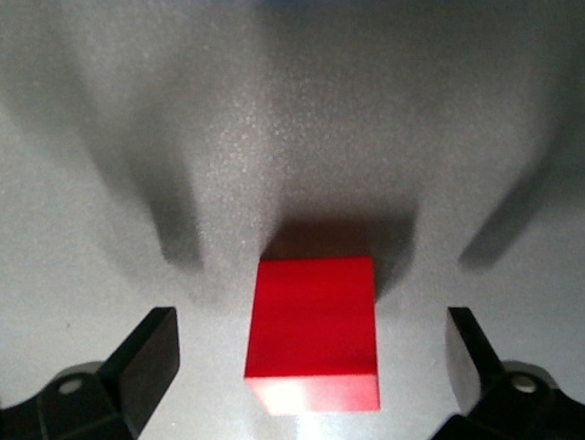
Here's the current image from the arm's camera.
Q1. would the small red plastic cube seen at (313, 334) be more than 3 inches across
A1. No

